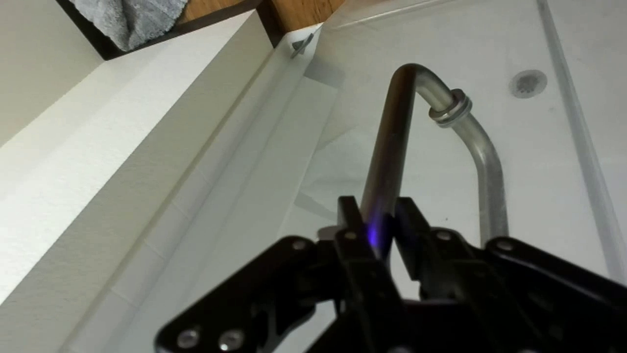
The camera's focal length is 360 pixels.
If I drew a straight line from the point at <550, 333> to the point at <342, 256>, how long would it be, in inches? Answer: Approx. 2.6 inches.
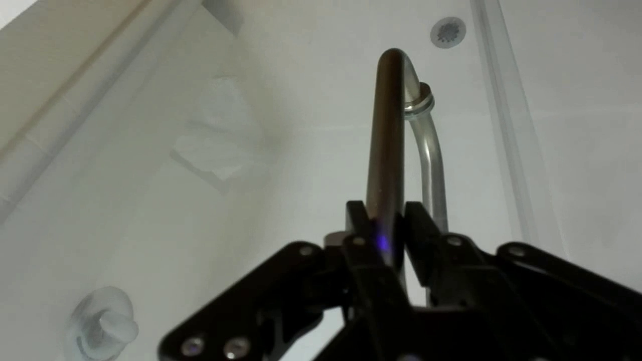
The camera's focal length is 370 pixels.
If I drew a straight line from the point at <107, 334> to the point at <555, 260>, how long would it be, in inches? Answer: Approx. 34.8 inches.
